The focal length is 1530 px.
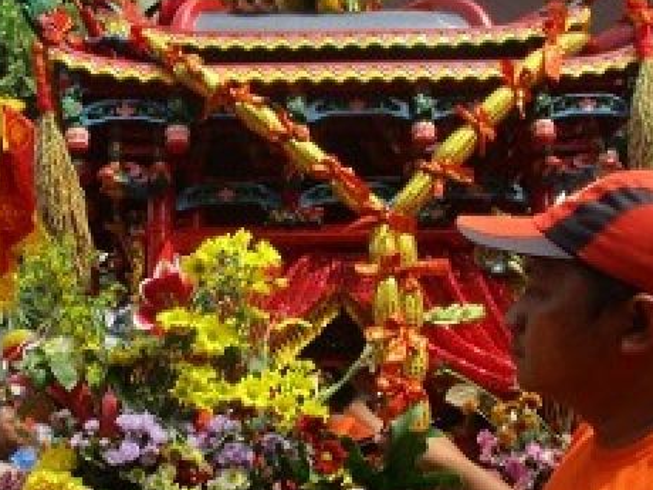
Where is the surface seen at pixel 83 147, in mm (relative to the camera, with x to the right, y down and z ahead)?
(-802, -323, 5009)

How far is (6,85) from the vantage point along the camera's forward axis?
72.1 feet

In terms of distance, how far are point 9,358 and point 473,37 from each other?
200 cm

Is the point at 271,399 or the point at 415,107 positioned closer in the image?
the point at 271,399

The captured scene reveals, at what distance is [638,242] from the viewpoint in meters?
1.85

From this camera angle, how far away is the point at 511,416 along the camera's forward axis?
451 cm

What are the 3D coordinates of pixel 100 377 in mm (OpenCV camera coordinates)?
(-607, 354, 4055)

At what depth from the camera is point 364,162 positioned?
5914mm

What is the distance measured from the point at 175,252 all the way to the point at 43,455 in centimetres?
160

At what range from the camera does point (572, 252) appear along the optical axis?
1883 mm

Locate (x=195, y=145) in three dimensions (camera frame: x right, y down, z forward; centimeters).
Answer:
(-47, -36, 551)

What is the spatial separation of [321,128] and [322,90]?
1.50 ft

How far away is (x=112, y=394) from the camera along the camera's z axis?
4040mm

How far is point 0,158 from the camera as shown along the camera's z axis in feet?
18.8

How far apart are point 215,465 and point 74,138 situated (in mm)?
1475

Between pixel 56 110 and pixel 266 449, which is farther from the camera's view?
pixel 56 110

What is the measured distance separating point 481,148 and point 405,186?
0.29 m

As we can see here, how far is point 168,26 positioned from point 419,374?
160 centimetres

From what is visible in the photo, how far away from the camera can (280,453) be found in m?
4.03

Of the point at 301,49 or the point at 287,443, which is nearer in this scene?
the point at 287,443

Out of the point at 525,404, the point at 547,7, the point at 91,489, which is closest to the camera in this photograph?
the point at 91,489

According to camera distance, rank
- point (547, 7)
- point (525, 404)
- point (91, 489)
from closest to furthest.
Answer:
point (91, 489) → point (525, 404) → point (547, 7)

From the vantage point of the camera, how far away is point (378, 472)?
403 centimetres
